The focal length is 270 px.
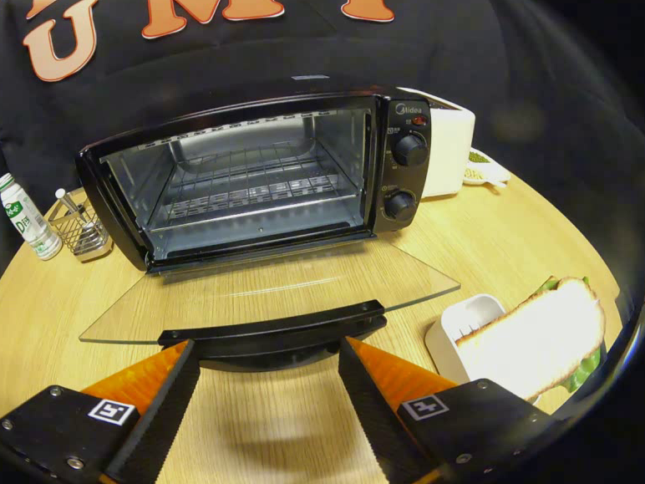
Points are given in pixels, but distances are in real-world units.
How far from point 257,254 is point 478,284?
259 millimetres

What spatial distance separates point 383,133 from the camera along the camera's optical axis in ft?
0.73

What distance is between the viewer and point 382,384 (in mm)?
99

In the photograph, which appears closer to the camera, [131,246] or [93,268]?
[131,246]

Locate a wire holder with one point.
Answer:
(81,226)

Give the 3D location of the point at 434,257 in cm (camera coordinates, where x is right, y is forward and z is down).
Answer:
(13.9, 31.6, 2.2)

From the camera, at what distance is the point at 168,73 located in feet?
1.43

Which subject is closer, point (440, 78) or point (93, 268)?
point (93, 268)

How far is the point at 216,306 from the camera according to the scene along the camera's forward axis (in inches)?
9.91

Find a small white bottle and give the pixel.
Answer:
(27, 217)

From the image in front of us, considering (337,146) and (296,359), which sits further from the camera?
(337,146)

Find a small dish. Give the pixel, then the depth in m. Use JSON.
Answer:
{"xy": [484, 167], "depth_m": 0.470}

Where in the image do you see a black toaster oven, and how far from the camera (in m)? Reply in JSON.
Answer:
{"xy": [256, 174], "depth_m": 0.374}

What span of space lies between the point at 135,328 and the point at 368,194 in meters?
0.29

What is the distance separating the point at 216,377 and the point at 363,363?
148 mm

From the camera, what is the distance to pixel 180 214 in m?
0.29

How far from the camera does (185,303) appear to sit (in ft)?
0.82

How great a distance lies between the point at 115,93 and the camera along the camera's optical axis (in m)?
0.43

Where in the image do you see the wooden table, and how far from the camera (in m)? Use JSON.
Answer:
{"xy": [56, 316], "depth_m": 0.207}

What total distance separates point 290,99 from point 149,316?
27.3cm

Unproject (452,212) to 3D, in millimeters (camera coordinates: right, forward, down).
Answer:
(202, 385, -48)

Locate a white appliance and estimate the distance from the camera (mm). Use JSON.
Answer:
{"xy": [447, 149], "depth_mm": 327}

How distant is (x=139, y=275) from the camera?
0.27 m
